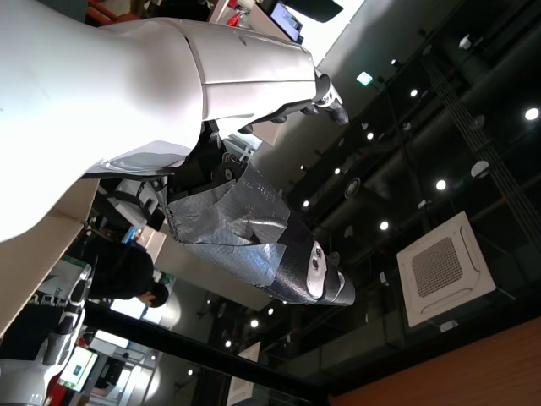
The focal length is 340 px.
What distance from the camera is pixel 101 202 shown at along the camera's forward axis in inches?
69.65

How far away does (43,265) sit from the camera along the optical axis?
1.267 ft

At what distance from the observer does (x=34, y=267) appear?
0.380 metres

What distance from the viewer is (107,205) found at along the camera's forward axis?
5.864 feet

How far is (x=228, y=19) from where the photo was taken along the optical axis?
1570mm
